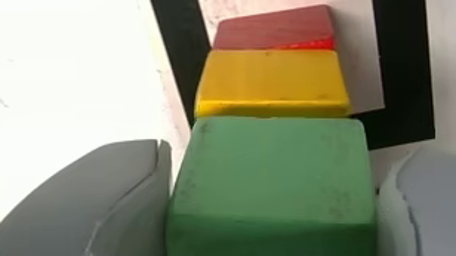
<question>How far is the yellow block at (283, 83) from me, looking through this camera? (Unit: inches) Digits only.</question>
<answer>6.3</answer>
